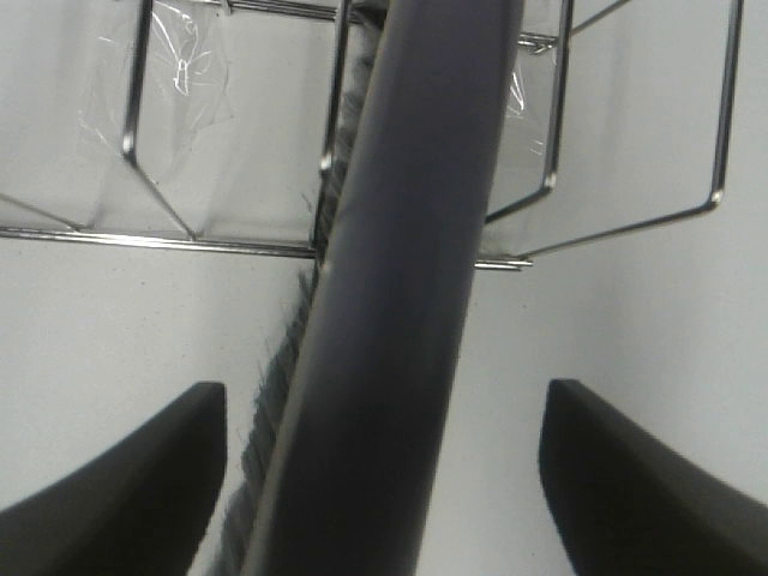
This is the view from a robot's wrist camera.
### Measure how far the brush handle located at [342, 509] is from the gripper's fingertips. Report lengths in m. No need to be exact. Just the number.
0.02

